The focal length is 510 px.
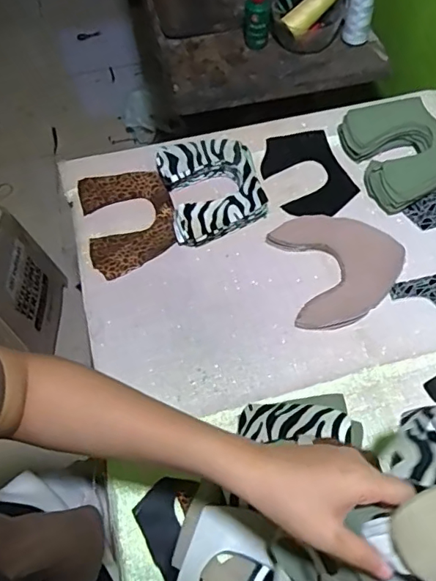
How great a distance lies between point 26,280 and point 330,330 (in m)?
0.859

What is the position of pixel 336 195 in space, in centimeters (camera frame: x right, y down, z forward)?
(17.2, -13.8, 73.4)

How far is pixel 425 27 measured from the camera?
0.822 meters

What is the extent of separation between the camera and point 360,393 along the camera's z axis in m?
0.598

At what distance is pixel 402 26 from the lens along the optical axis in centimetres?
88.9

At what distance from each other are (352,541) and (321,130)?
1.962ft

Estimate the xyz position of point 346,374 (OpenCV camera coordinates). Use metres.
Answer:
(0.154, 0.099, 0.611)

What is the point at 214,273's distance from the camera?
0.686m

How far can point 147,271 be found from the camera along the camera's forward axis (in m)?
0.692

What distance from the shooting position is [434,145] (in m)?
0.715

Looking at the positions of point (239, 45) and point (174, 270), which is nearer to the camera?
point (174, 270)

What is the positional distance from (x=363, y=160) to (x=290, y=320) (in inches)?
11.12

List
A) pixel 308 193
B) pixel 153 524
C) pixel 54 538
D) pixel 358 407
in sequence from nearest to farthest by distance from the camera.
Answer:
1. pixel 54 538
2. pixel 153 524
3. pixel 358 407
4. pixel 308 193

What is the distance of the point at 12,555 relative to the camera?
11.48 inches

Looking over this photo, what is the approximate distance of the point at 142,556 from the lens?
20.78 inches

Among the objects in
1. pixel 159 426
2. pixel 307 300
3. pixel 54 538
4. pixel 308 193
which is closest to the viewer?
pixel 54 538

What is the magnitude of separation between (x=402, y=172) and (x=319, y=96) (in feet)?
0.807

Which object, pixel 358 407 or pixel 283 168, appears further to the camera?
pixel 283 168

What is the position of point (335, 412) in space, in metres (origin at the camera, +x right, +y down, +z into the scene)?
(0.126, 0.130, 0.544)

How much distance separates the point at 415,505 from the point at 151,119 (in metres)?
1.520

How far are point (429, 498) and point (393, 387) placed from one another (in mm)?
267

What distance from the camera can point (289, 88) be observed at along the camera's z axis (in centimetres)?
86.5

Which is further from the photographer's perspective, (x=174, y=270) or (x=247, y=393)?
(x=174, y=270)
